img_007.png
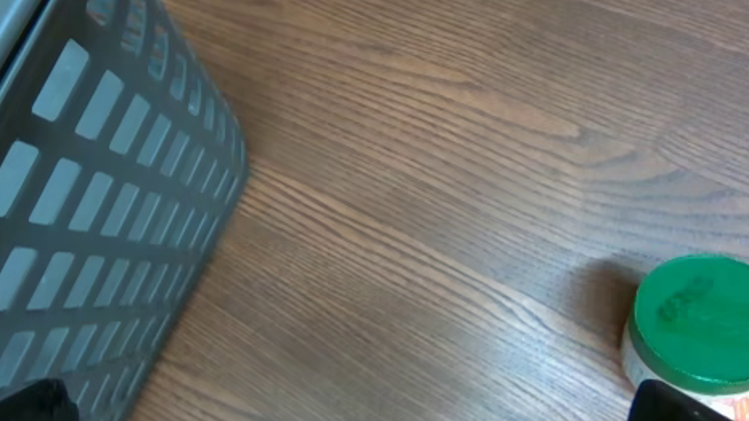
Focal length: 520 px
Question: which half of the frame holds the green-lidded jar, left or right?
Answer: Right.

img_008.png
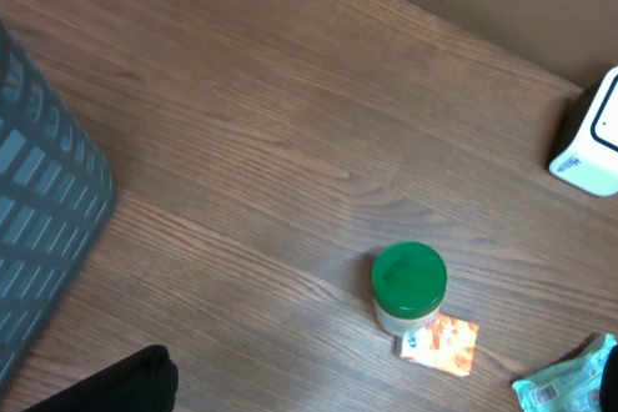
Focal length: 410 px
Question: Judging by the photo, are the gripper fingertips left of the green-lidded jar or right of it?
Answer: Left.

